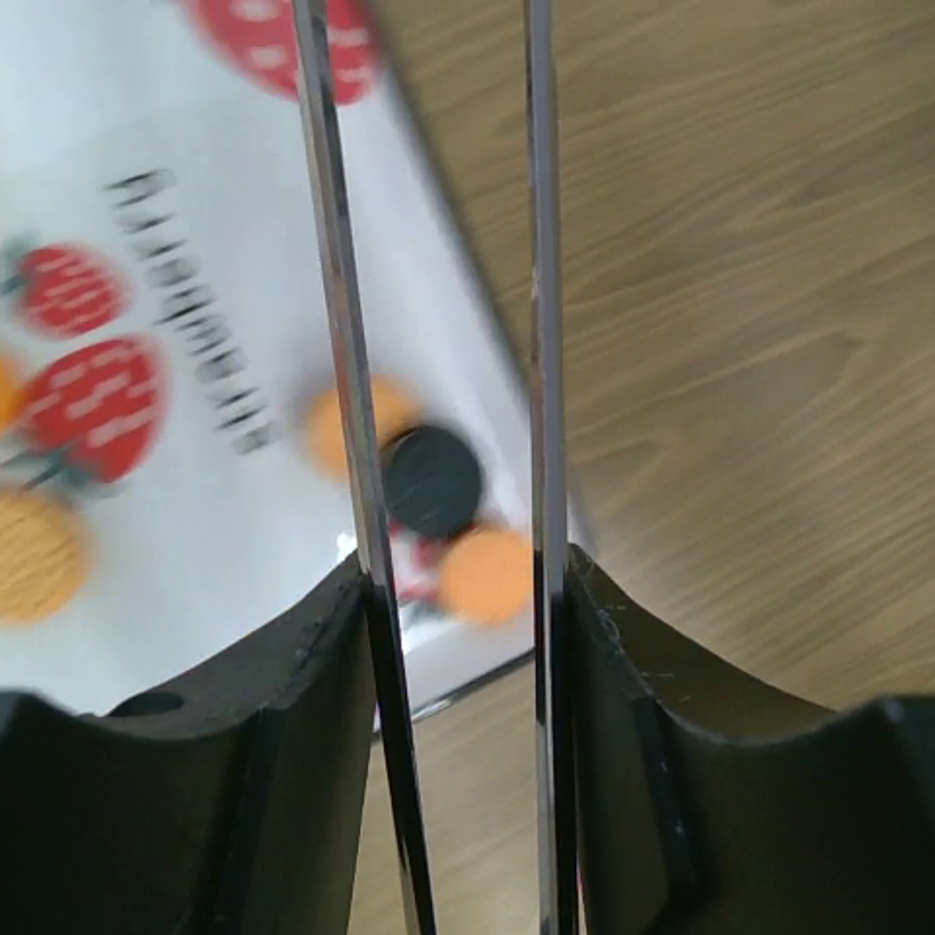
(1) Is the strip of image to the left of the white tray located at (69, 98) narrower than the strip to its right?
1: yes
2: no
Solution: 1
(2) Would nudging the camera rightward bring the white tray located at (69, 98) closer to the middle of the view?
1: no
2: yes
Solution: 1
